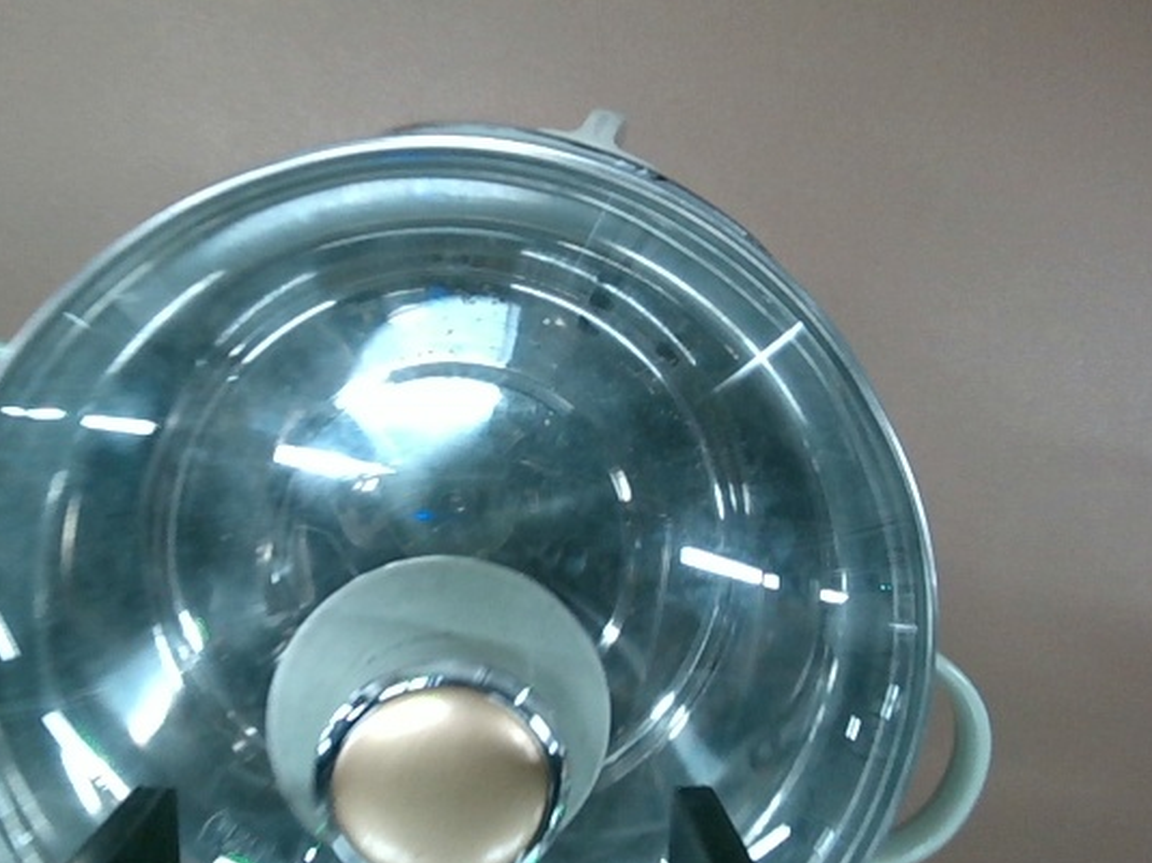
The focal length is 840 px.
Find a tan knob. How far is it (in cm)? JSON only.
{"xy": [440, 777], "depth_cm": 14.0}
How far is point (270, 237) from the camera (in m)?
0.190
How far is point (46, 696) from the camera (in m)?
0.213
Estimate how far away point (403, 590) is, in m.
0.159
